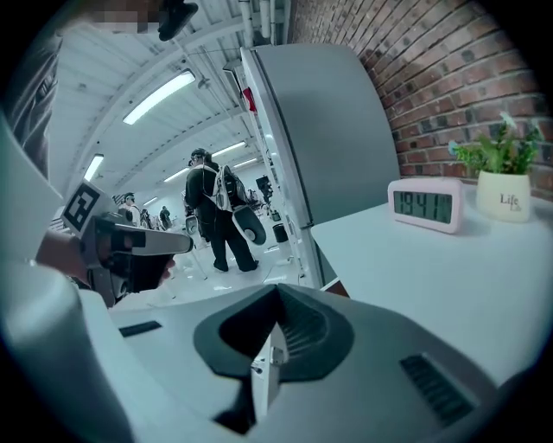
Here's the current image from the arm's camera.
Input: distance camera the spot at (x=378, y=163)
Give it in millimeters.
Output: 437 mm
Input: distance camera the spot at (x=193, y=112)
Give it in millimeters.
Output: 1942 mm
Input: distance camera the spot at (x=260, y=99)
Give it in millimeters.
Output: 382 mm
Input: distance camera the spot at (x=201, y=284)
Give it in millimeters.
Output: 1516 mm
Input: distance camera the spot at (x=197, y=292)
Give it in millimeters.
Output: 1371 mm
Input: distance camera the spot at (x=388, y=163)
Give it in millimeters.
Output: 437 mm
